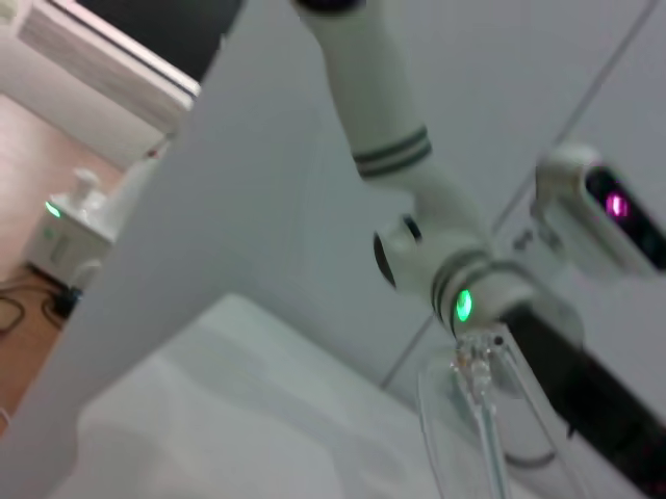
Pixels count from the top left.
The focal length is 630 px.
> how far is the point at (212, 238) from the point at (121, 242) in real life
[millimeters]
107 millimeters
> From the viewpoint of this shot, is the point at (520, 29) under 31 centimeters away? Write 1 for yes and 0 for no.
0
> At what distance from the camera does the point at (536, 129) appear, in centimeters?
67 centimeters
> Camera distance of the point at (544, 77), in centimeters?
66 centimeters
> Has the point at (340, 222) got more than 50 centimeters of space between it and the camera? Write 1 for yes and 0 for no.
1
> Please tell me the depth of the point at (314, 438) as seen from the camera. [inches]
21 inches
